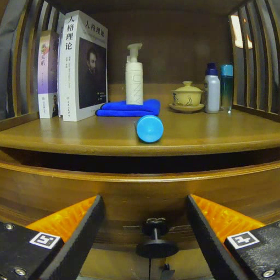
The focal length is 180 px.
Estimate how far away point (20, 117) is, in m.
0.32
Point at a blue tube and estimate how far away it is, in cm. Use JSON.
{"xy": [149, 129], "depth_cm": 21.5}
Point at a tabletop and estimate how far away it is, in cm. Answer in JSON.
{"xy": [227, 134], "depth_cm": 25.0}
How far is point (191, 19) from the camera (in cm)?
48.8
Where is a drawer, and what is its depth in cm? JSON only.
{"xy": [52, 185], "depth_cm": 14.0}
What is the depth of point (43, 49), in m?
0.34
